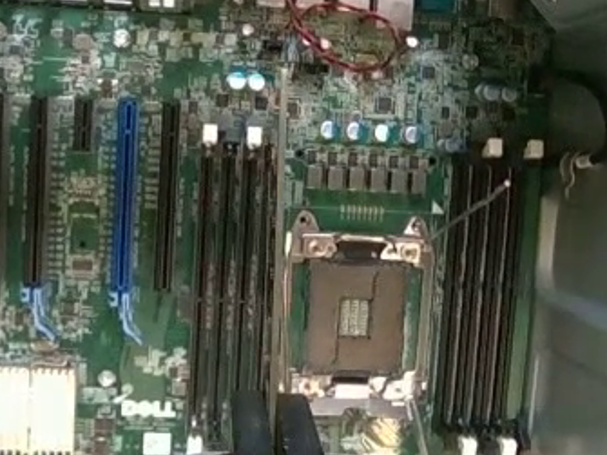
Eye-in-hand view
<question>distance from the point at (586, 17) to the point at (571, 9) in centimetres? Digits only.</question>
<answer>0.6</answer>
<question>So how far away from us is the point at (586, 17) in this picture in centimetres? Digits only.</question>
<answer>29.6</answer>
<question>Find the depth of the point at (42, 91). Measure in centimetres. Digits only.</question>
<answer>32.4</answer>
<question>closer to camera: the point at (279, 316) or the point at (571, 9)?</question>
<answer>point at (571, 9)</answer>
